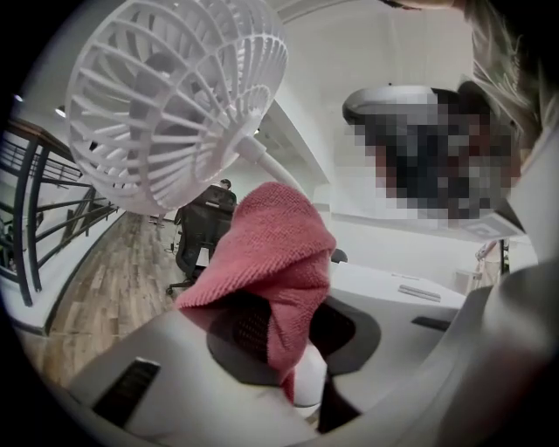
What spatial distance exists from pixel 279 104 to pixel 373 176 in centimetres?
234.4

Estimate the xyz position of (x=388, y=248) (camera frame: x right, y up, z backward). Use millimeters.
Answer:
(1935, -614, -2205)

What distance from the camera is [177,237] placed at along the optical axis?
261.2cm

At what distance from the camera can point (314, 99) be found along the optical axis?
1.707 metres

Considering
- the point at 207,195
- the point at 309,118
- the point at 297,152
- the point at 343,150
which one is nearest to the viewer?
the point at 207,195

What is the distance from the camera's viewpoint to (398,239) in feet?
6.994

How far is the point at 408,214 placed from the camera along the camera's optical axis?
203.9 cm

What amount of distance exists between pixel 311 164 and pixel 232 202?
5.655 feet

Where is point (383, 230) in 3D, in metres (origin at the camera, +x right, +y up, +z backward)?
(1.865, -0.256, -2.315)

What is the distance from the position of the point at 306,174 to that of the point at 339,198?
115.0 cm

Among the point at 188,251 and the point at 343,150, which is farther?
the point at 343,150

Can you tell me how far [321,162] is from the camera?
2219 mm

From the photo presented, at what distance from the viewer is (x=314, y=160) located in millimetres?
2062

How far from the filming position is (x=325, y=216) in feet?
9.217

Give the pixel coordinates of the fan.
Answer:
(175, 96)

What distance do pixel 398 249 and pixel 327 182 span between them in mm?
2008

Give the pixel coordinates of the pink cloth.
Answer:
(270,245)

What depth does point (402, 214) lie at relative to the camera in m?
2.100

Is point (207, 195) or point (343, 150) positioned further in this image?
point (343, 150)
